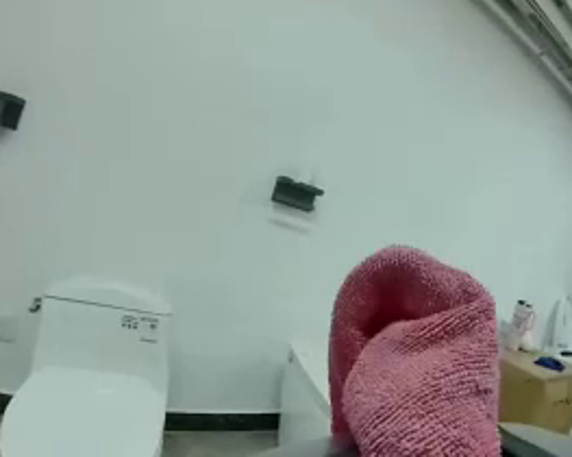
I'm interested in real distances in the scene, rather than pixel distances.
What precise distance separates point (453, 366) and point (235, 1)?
1387 mm

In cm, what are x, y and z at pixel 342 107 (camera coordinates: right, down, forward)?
(20.1, -48.6, 130.8)

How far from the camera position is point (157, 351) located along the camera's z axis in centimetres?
91.6

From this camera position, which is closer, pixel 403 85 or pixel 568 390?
pixel 568 390

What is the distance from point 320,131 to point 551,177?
1682 millimetres

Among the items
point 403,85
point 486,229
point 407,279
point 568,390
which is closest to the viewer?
point 407,279

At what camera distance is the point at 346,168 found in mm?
1346

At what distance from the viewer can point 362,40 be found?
4.236 ft

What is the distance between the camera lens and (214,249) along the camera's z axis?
124.2 centimetres

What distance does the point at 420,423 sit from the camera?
0.213 feet

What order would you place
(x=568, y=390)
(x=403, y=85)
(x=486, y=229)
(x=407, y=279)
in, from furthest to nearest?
(x=486, y=229), (x=403, y=85), (x=568, y=390), (x=407, y=279)

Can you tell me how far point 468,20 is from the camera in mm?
1421

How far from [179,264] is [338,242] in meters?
0.604

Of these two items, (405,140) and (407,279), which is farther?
(405,140)

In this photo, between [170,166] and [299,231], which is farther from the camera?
[299,231]

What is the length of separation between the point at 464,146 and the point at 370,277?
1702 mm

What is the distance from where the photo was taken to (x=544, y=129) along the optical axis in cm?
167.4

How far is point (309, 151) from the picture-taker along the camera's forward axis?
1.296m

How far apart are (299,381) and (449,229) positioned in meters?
1.039

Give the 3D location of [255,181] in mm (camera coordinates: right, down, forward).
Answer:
(-111, -166, 1256)

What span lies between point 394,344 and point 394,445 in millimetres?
29

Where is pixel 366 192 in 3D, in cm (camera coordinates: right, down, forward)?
(32.9, -15.7, 138.5)

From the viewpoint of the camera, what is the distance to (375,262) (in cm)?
10.4
